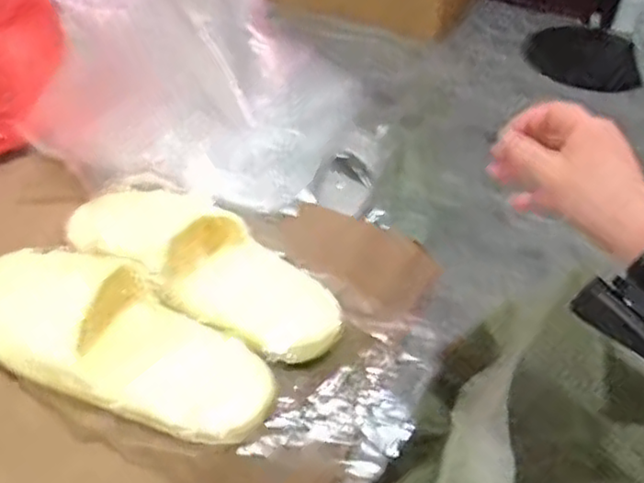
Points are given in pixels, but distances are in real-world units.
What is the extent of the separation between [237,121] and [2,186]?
0.827ft

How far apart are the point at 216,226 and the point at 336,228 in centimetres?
13.6

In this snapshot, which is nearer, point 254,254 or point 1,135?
point 254,254

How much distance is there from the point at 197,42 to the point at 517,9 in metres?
1.625

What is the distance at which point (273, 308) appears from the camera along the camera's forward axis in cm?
60.9

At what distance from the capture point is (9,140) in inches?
28.84

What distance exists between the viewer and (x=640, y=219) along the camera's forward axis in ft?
1.467

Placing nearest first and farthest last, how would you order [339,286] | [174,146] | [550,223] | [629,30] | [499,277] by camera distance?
[550,223] → [339,286] → [174,146] → [499,277] → [629,30]

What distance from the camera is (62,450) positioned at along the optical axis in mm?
529

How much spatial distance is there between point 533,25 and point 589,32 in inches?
6.30

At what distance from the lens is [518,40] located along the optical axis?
6.779 ft

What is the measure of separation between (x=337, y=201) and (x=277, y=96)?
1.481 ft

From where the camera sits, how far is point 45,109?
73.4cm

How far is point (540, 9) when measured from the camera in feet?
6.712

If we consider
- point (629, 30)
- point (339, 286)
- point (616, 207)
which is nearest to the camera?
point (616, 207)

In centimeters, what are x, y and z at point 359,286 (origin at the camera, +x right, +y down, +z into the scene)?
(3.6, 4.3, 67.7)

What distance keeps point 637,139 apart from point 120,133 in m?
1.651

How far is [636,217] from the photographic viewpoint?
0.449 m

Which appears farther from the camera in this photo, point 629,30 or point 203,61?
point 629,30

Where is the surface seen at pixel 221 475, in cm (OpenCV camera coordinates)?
(-7.1, 16.5, 50.7)

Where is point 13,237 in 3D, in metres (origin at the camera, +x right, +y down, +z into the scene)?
(-0.314, -0.004, 0.735)

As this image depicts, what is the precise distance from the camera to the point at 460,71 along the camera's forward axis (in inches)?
73.64

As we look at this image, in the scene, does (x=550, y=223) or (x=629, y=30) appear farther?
(x=629, y=30)
